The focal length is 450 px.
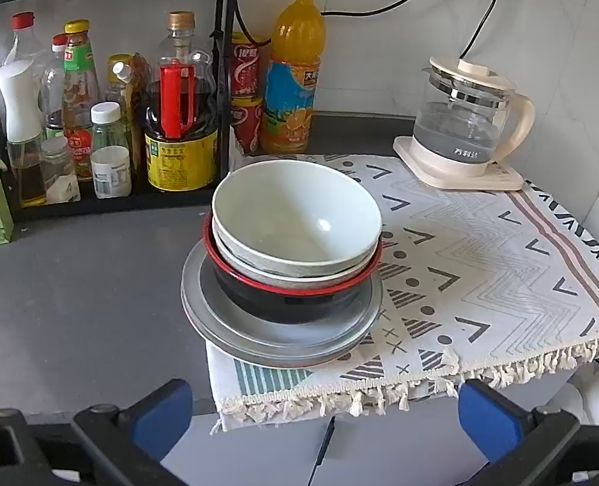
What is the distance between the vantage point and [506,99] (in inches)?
25.59

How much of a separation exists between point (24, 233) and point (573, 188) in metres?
1.325

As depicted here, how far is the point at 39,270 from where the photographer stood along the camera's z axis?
484 millimetres

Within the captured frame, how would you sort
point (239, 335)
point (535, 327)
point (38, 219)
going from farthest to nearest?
1. point (38, 219)
2. point (535, 327)
3. point (239, 335)

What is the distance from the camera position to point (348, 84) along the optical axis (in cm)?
78.2

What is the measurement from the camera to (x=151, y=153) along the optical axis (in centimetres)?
56.3

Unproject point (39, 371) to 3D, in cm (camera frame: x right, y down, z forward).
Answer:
(-26.1, 12.2, 37.9)

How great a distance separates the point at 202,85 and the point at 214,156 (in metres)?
0.101

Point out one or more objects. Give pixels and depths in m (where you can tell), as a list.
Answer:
- orange soda bottle (294,69): 0.645 m
- glass kettle (464,123)
- pale green bowl (297,219): 0.461 m
- patterned cloth (482,261): 0.586 m

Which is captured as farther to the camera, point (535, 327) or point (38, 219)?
point (38, 219)

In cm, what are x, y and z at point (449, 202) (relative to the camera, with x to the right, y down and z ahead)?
(24.1, -6.8, 69.7)

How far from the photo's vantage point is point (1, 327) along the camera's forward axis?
410 mm

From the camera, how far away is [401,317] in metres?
0.488

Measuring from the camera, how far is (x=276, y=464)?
0.541 metres

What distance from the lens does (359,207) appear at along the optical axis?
17.00 inches

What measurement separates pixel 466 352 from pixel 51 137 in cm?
58.2

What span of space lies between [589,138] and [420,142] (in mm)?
654

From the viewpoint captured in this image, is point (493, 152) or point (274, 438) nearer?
point (274, 438)
